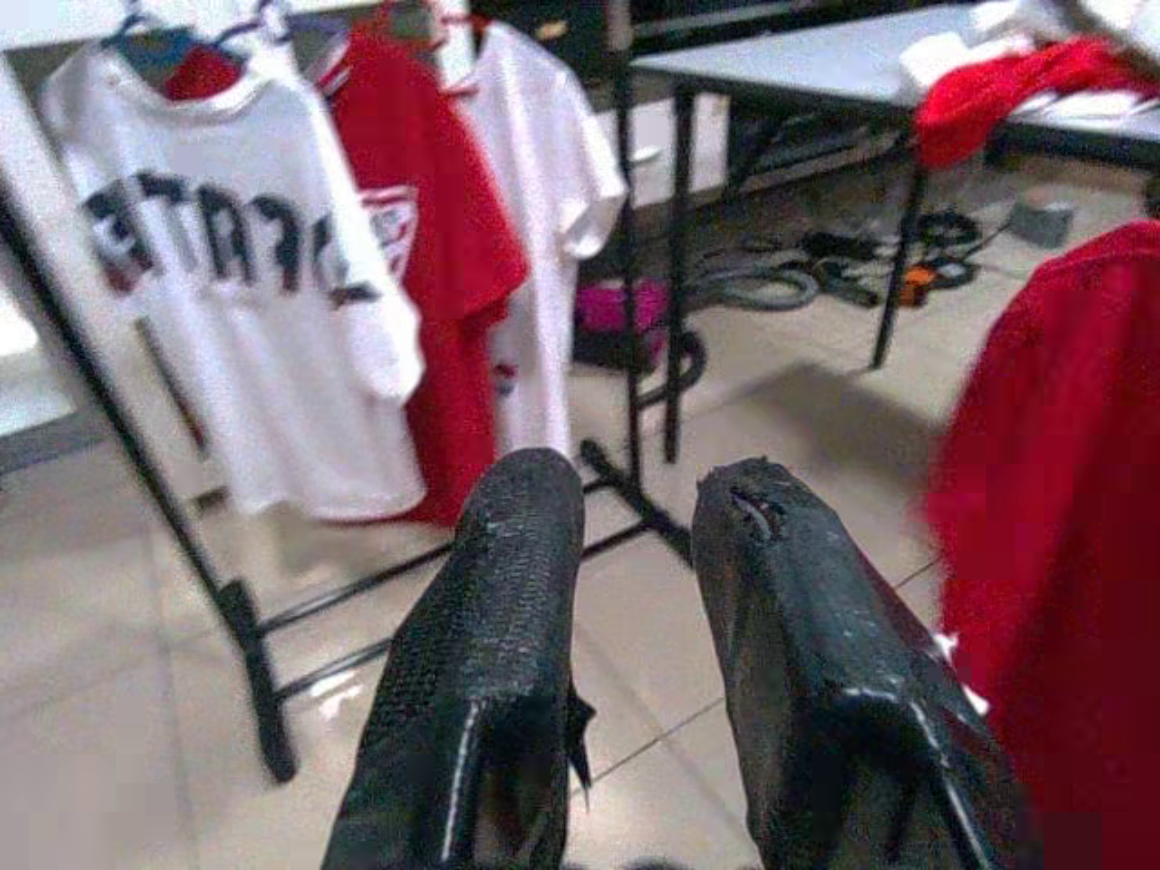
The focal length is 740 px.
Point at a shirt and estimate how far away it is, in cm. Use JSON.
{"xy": [236, 236], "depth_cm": 70.8}
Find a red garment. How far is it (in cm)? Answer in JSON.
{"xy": [972, 98], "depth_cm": 63.2}
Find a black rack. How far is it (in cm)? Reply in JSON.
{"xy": [276, 734], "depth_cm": 93.4}
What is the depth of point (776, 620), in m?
0.066
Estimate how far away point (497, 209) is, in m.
0.738
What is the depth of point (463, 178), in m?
0.715
